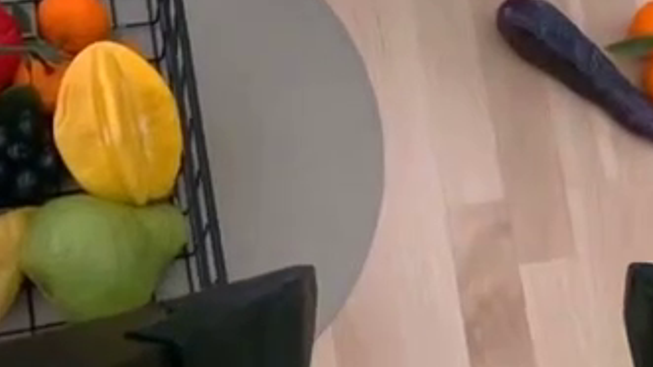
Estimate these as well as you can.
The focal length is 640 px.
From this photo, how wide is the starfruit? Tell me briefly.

I'd put it at 7.5 centimeters.

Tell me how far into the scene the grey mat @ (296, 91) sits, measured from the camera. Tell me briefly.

Close to 46.8 centimeters.

